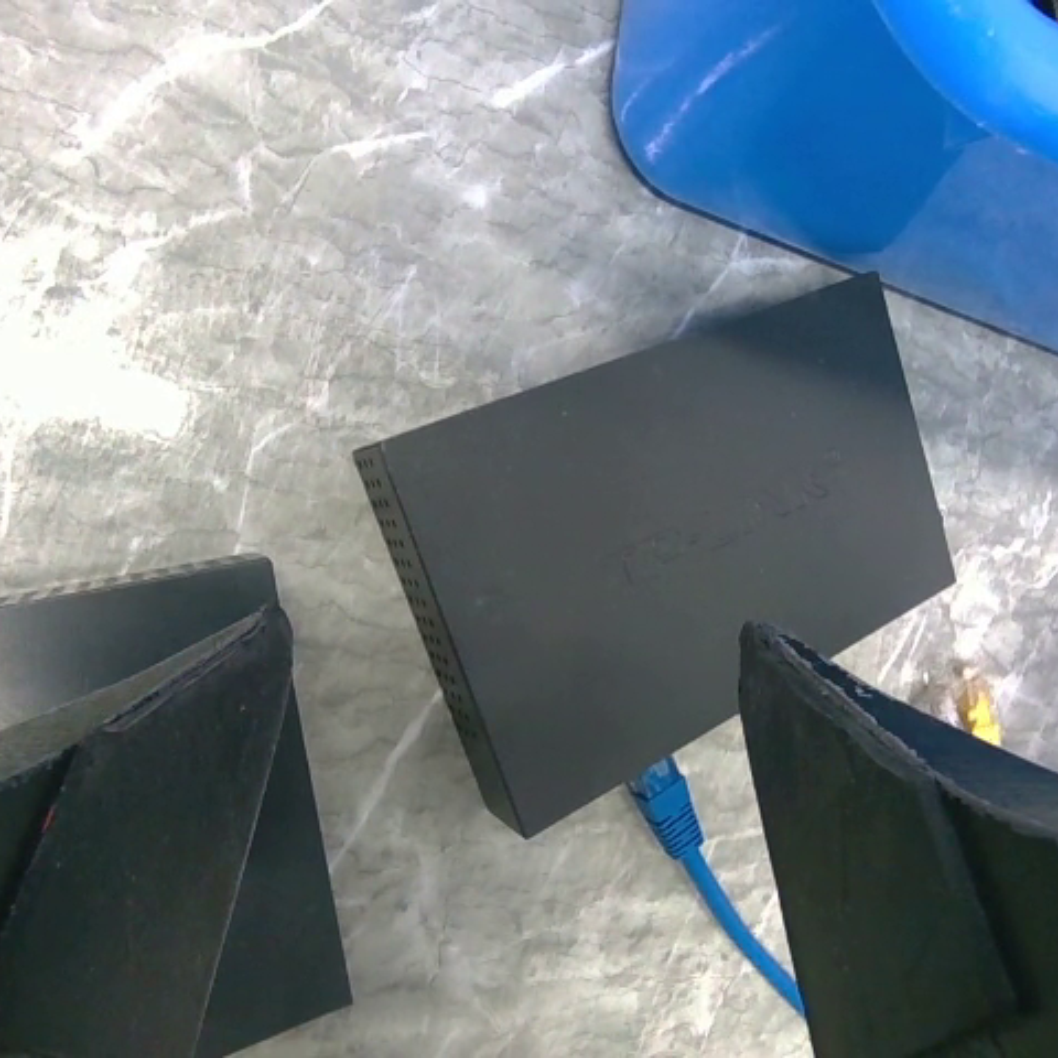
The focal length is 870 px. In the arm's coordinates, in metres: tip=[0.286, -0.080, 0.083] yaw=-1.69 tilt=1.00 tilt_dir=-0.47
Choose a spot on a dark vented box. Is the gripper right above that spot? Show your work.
Dark vented box: pixel (589, 527)
Where the gripper would land: (387, 613)
Offset right in the picture ~ 0.042 m
Offset up in the picture ~ 0.021 m
Picture right, in the arm's axes = (cos(yaw), sin(yaw)) = (cos(-1.69), sin(-1.69)) = (-0.119, -0.993)
Picture up, in the arm's axes = (-sin(yaw), cos(yaw)) = (0.993, -0.119)
Move = offset right * picture right + offset up * picture up = 0.042 * (-0.119, -0.993) + 0.021 * (0.993, -0.119) = (0.016, -0.044) m
New position = tip + move = (0.286, -0.080) + (0.016, -0.044) = (0.302, -0.124) m
Length of the move = sqrt(0.016**2 + (-0.044)**2) = 0.047 m
Lined up (within 0.02 m)? 0.047 >= 0.02, so no
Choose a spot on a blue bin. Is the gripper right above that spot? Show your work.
Blue bin: pixel (942, 144)
Where the gripper would land: (387, 613)
Offset right in the picture ~ 0.080 m
Offset up in the picture ~ 0.095 m
Picture right, in the arm's axes = (cos(yaw), sin(yaw)) = (cos(-1.69), sin(-1.69)) = (-0.119, -0.993)
Picture up, in the arm's axes = (-sin(yaw), cos(yaw)) = (0.993, -0.119)
Move = offset right * picture right + offset up * picture up = 0.080 * (-0.119, -0.993) + 0.095 * (0.993, -0.119) = (0.085, -0.091) m
New position = tip + move = (0.286, -0.080) + (0.085, -0.091) = (0.371, -0.171) m
Length of the move = sqrt(0.085**2 + (-0.091)**2) = 0.125 m
Lined up (within 0.02 m)? 0.125 >= 0.02, so no
